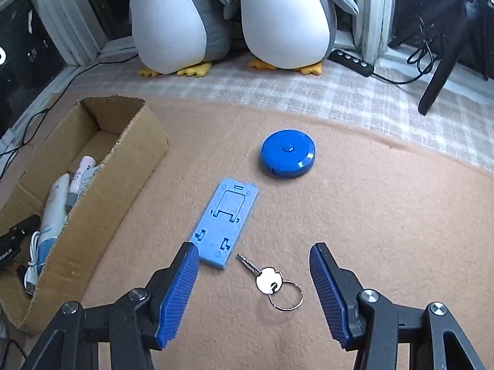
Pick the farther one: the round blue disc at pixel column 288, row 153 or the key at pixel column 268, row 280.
The round blue disc is deeper.
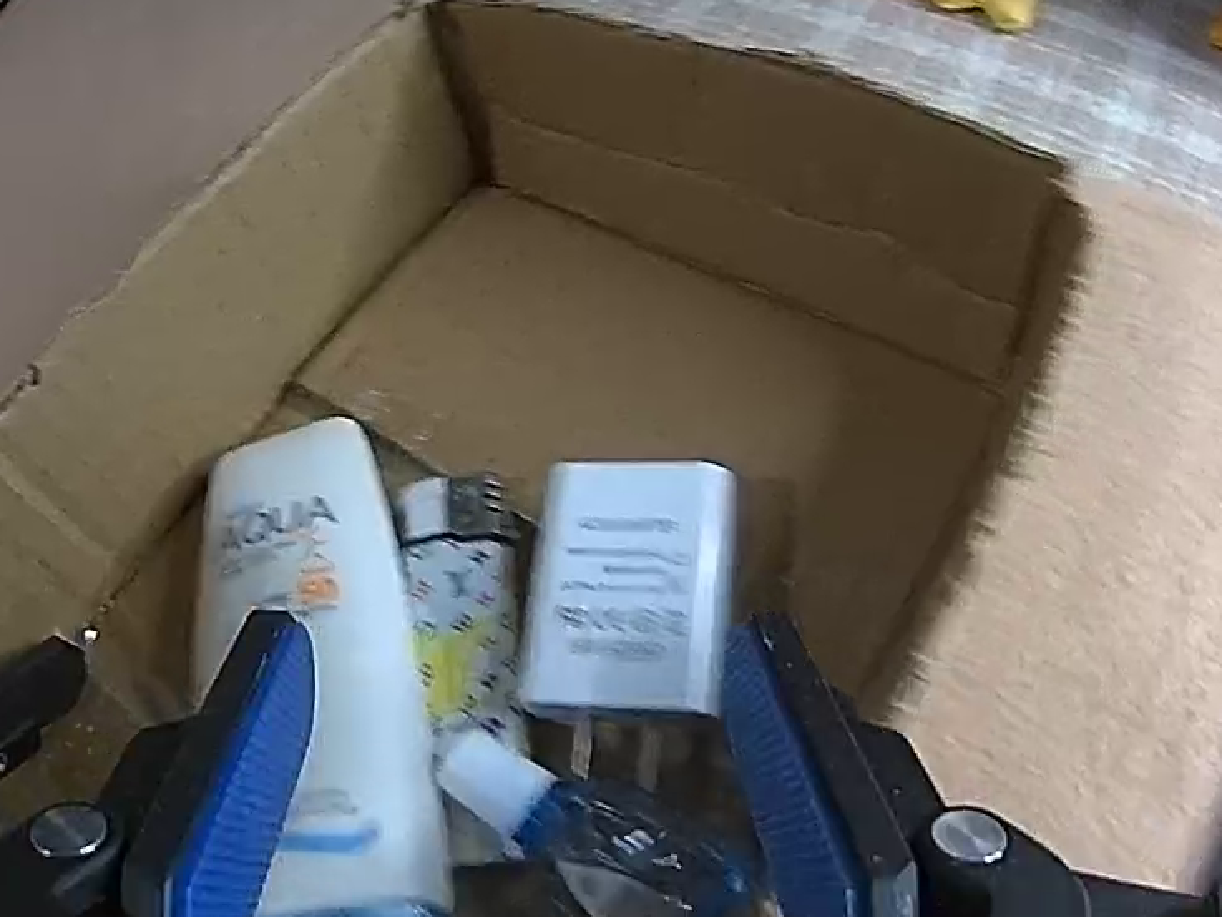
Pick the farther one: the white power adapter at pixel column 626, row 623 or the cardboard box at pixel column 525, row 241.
The cardboard box is deeper.
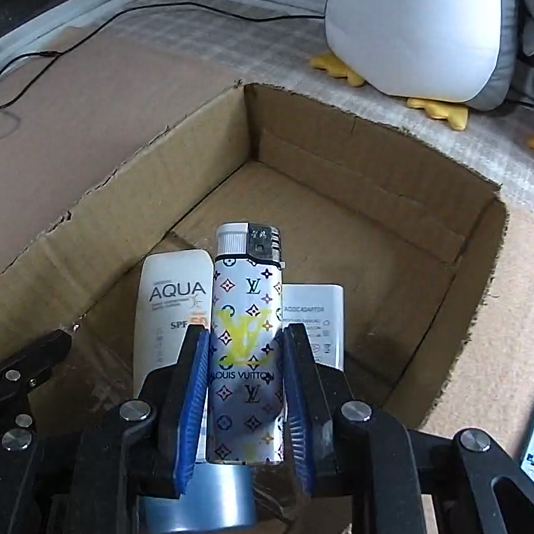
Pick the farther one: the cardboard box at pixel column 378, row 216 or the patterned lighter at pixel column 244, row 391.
The cardboard box is deeper.
